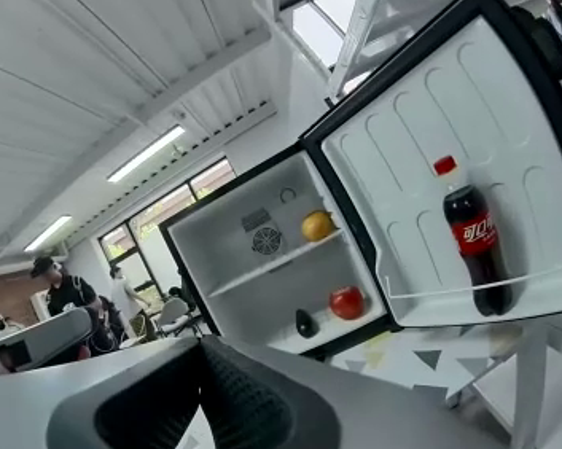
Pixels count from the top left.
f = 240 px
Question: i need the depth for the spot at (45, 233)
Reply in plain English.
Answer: The estimated depth of the spot at (45, 233) from the camera is 231.7 cm.

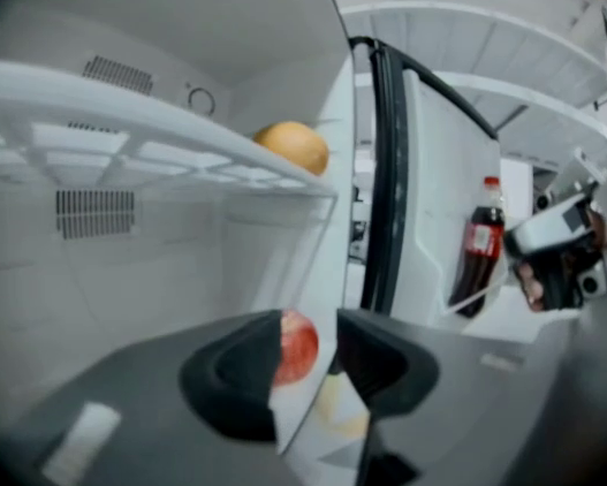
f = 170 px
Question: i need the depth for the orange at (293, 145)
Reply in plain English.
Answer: The estimated depth of the orange at (293, 145) from the camera is 12.4 cm.

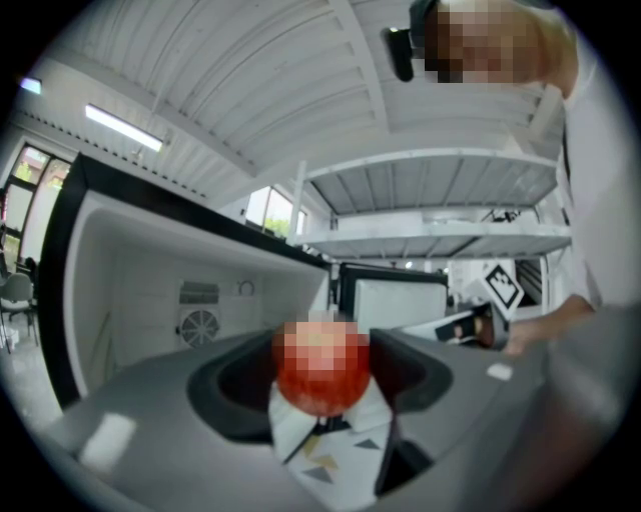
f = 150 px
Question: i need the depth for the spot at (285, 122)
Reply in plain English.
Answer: The estimated depth of the spot at (285, 122) from the camera is 131.9 cm.

